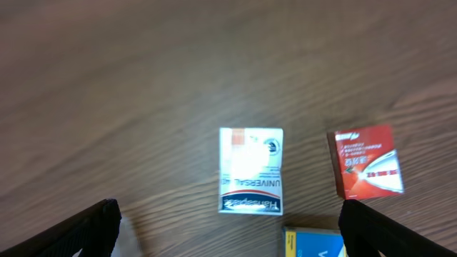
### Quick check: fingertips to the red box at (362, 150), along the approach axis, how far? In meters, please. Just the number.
0.18

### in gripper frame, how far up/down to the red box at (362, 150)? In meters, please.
0.07 down

